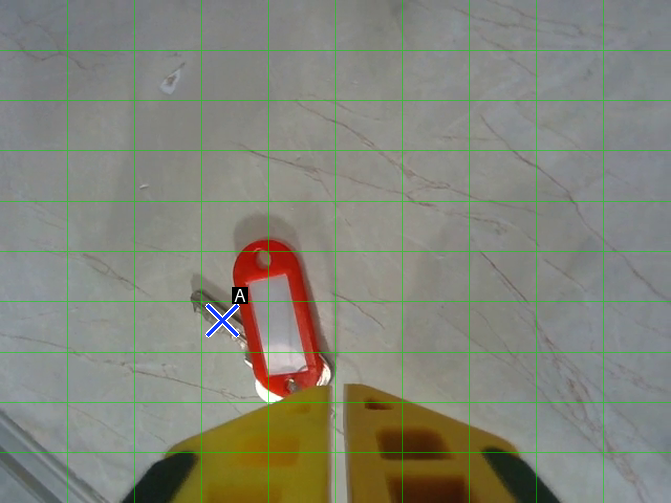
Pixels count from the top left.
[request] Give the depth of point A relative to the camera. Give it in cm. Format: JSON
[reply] {"result_cm": 13.4}
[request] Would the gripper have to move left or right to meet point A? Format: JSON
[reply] {"result": "left"}
